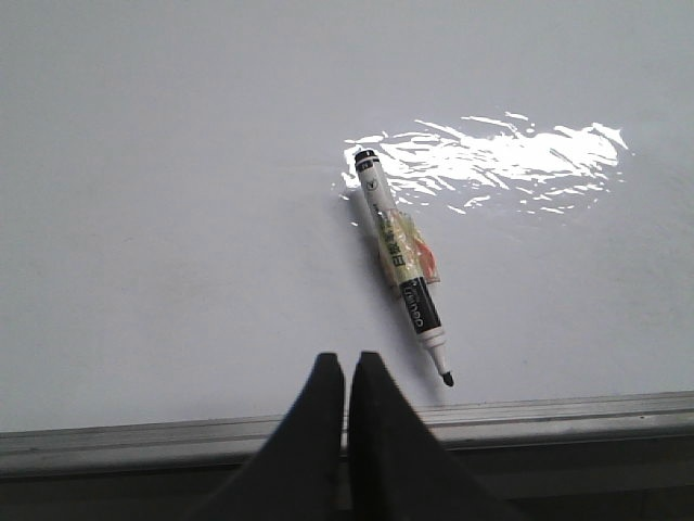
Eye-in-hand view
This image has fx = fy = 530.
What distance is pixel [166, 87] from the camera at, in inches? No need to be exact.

14 in.

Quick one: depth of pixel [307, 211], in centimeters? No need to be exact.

32 cm.

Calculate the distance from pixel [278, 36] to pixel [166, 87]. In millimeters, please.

82 mm.

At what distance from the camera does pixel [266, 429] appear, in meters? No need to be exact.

0.27 m.

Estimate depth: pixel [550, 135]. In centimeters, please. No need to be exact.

35 cm.

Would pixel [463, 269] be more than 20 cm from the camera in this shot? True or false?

True.

